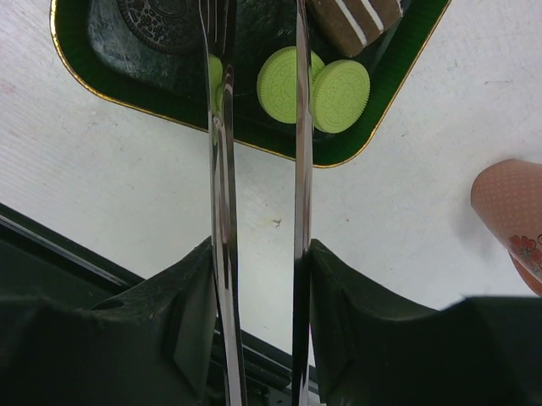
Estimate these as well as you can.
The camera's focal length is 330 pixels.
depth check: point 347,13 vs point 415,107, which is farther
Point 415,107.
From the camera, how far is point 247,119?
8.3 in.
Which of these is closer to the viewer: point 508,200 or point 52,104?
Point 52,104.
Please determine how far apart point 529,176 and point 251,156 are.
8.4 in.
From where this photo was taken, how far away is point 251,156?
9.0 in.
Along the viewing direction, how far away is point 529,176?
9.9 in.
